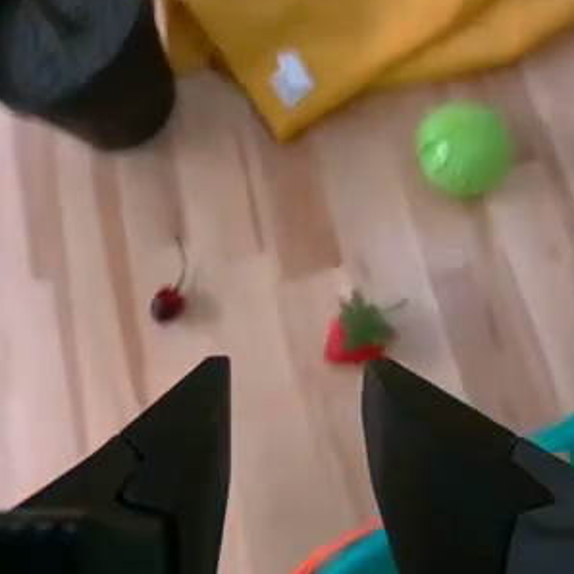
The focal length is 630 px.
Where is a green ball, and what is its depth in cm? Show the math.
Position in the image: (463, 145)
Edge pixels: (465, 99), (465, 199)
Apparent span = 199 - 99 = 100 px
Actual span: about 5.5 cm
Distance = focal length * actual span / apparent span = 630 * 5.5 / 100 = 34.6 cm
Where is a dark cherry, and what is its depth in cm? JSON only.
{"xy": [166, 305], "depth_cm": 37.6}
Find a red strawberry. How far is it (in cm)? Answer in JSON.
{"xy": [357, 332], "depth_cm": 32.7}
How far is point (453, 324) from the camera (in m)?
0.344
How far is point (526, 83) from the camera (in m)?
0.370
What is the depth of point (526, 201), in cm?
35.1
